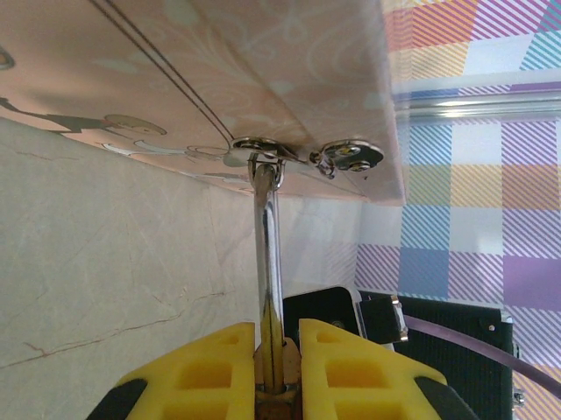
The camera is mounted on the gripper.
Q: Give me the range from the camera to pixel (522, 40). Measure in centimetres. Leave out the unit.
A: 54.0
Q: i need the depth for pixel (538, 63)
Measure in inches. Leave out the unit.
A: 22.9
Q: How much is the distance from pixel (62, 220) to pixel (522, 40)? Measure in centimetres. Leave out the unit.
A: 69.0
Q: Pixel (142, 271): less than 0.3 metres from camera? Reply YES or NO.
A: YES.
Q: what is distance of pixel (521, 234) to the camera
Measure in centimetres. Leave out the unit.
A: 61.5
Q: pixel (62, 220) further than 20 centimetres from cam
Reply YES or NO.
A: NO.
